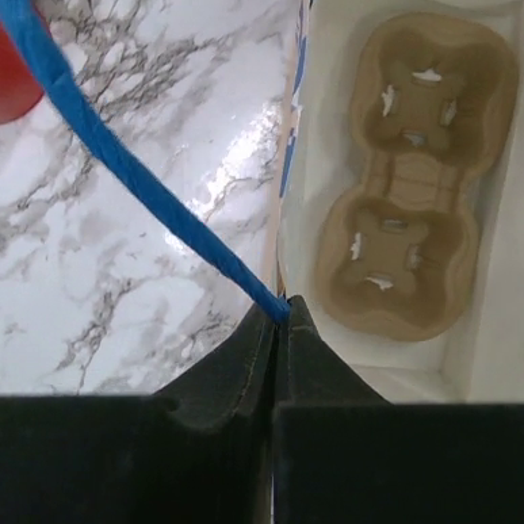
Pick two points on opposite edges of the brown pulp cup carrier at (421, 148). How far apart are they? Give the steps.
Actual size ≈ 21.1 cm
Opposite edges: (381, 334), (451, 18)
Size in the image = √((451 - 381)² + (334 - 18)²) = 324 px
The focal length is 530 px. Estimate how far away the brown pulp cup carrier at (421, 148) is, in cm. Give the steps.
Distance from the camera = focal length · actual size / size in the image = 530 · 21.1 / 324 = 34.5 cm
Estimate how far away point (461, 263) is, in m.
0.354
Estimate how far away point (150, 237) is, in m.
0.414
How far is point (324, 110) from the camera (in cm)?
37.3
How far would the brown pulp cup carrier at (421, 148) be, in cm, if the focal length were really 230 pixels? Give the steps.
Distance from the camera = focal length · actual size / size in the image = 230 · 21.1 / 324 = 15.0 cm
